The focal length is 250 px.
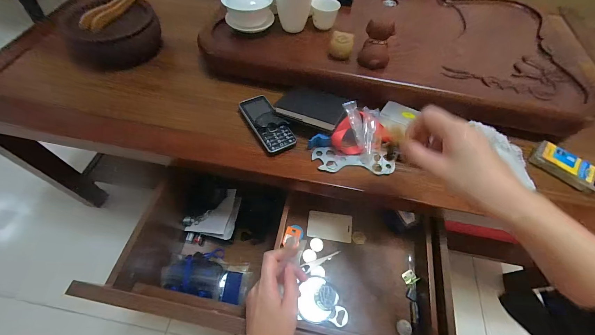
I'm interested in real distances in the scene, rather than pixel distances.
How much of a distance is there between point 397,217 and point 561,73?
40.1 centimetres

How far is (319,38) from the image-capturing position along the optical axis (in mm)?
502

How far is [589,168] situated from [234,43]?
0.630m

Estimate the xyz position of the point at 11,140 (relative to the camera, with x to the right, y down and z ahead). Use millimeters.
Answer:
(-602, -57, 529)

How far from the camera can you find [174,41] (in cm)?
55.5

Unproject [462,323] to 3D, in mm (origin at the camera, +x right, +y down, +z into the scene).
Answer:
(442, 417, 674)

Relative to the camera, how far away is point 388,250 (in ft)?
1.540

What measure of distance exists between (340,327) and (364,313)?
0.160 feet

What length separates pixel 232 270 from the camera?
1.754ft

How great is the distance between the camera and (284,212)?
0.459 metres

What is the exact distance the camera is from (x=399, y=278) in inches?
17.68

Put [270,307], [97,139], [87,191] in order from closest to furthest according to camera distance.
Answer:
[270,307]
[97,139]
[87,191]

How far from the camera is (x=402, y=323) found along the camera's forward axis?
1.352ft

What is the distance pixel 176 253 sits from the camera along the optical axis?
0.562m

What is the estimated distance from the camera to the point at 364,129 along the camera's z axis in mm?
398

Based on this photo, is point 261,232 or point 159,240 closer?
point 159,240

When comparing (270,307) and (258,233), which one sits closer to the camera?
(270,307)

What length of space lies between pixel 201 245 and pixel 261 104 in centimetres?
37.1

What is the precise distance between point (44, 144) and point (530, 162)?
3.258 ft

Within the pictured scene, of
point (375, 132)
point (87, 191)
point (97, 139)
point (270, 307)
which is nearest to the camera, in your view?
point (270, 307)

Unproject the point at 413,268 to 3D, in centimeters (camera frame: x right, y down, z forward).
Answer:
(21.2, 18.4, 46.0)

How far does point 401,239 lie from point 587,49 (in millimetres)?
683

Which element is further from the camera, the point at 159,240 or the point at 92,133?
the point at 159,240
